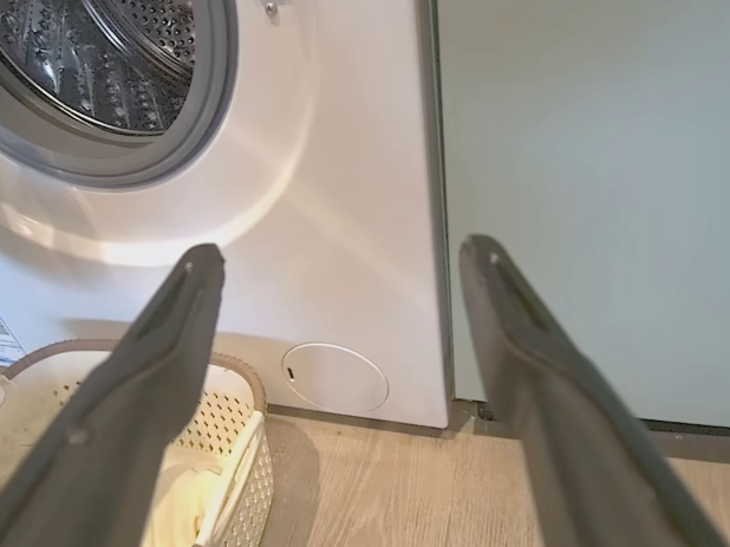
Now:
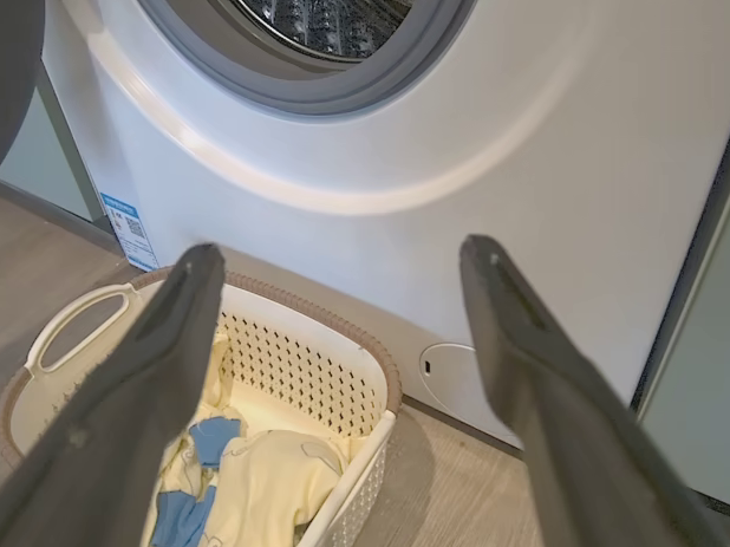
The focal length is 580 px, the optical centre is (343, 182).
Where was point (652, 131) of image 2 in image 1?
[377, 141]
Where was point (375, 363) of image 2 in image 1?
[241, 379]
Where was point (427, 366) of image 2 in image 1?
[290, 372]
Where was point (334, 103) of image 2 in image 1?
[153, 169]
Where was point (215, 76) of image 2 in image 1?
[45, 168]
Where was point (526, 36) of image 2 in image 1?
[278, 90]
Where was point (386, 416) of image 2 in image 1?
[252, 416]
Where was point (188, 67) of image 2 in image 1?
[18, 166]
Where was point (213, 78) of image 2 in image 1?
[43, 170]
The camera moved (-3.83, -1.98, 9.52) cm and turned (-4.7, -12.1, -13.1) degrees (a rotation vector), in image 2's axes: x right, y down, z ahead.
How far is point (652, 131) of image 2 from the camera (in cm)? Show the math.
Same point in image 1: (377, 141)
Lens distortion: small
With the camera's turn undone = (377, 141) rotated by (4.7, 12.1, 13.1) degrees = (518, 114)
Shift in x = 518 - 652 = -134 px
Pixels from centre = 518 - 343 = 175 px
Depth = (focal length * move right - pixels from centre * move ahead) / shift = (580 * (-3.83) - 175 * 9.52) / (-134) = (-2221.4 - 1666) / (-134) = -3887.4 / (-134) = 29.0 cm
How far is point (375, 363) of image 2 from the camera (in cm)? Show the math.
Same point in image 1: (241, 379)
Lens distortion: small
With the camera's turn undone = (241, 379) rotated by (4.7, 12.1, 13.1) degrees = (330, 311)
Shift in y = 311 - 363 = -52 px
Pixels from centre = 311 - 182 = 129 px
Depth = (focal length * move down - pixels from centre * move ahead) / shift = (580 * (-1.98) - 129 * 9.52) / (-52) = (-1148.4 - 1228.08) / (-52) = -2376.48 / (-52) = 45.7 cm
